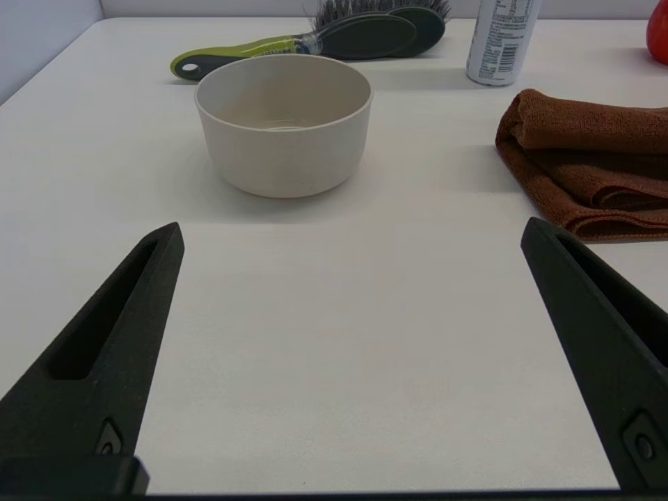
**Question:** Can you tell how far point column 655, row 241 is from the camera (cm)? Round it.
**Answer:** 27 cm

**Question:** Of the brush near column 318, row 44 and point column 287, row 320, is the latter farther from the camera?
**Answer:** no

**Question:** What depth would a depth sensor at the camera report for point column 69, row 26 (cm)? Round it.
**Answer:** 51 cm

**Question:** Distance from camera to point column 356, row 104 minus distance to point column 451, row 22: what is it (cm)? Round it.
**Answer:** -27 cm

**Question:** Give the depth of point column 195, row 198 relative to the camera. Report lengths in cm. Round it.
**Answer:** 30 cm

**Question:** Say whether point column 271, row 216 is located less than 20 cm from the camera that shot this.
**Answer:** no

